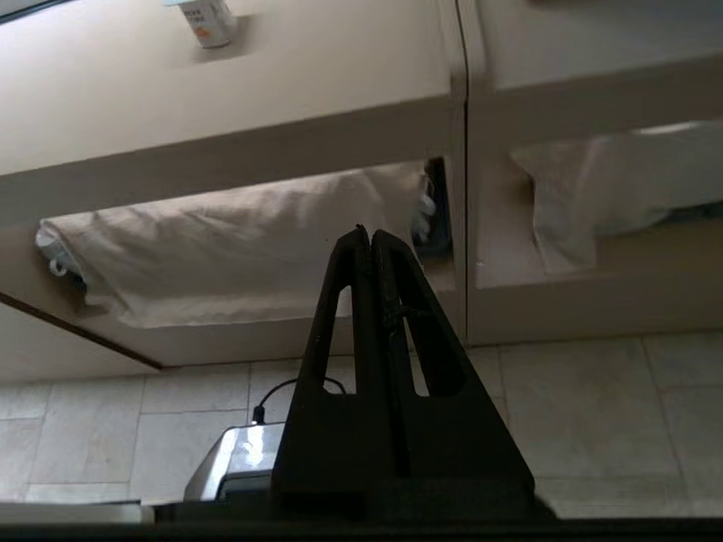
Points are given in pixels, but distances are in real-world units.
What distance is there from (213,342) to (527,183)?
2.532 feet

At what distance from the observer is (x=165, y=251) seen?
923 millimetres

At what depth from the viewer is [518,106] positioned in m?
0.47

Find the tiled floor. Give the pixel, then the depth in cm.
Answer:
[637,406], 112.6 cm

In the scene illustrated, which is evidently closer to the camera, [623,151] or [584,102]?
[584,102]

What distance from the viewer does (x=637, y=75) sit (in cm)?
43.4

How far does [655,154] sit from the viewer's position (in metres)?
0.72

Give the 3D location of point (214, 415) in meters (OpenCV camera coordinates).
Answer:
(-0.402, 0.393, 1.317)

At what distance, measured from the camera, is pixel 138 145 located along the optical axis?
1.635ft

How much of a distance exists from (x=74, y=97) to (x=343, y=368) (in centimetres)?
91.0

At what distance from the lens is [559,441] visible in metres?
1.13

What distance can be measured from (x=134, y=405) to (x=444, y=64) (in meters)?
1.30

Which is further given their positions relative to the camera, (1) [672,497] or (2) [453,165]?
(1) [672,497]

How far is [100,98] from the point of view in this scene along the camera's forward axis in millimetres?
543

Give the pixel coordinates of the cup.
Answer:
(207, 19)

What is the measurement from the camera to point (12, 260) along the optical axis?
34.58 inches

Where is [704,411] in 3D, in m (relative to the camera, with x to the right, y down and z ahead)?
(0.737, 0.303, 1.099)

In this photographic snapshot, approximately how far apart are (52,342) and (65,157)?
73.4cm

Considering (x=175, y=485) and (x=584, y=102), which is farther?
(x=175, y=485)
